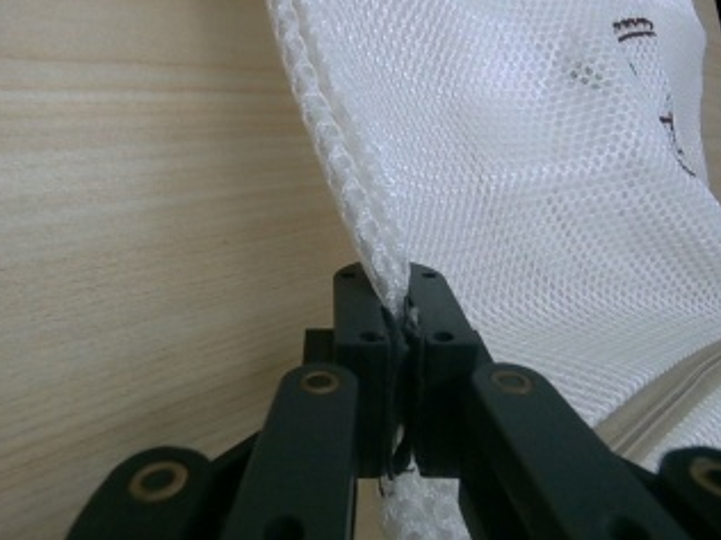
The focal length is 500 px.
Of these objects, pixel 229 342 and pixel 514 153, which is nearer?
pixel 229 342

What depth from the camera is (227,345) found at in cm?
12.4

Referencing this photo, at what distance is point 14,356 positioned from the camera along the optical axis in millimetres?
94

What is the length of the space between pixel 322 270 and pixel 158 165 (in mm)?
54

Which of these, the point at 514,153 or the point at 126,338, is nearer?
the point at 126,338

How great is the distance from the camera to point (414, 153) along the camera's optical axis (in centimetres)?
16.0

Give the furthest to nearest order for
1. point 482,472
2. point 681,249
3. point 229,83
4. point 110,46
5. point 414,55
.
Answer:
point 681,249, point 414,55, point 229,83, point 110,46, point 482,472

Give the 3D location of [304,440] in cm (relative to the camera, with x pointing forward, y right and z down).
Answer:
(6.0, -0.7, 2.1)

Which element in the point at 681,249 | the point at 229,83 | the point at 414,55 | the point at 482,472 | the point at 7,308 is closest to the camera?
the point at 482,472

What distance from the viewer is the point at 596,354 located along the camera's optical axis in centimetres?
18.0

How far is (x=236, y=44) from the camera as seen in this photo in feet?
0.456

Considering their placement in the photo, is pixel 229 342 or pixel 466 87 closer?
pixel 229 342

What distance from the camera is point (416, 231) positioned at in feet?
0.495

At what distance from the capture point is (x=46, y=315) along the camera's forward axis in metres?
0.099

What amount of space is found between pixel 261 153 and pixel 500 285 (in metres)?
0.089

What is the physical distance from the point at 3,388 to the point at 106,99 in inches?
2.65

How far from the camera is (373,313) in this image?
0.087 meters

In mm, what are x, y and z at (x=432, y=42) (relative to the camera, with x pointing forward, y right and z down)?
(168, 24, -78)

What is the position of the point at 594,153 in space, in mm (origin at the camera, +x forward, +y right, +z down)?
(195, 91, -45)

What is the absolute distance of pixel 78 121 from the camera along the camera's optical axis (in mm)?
108

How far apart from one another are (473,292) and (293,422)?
0.109m

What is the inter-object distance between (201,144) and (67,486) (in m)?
0.085

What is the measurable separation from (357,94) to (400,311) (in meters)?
0.078
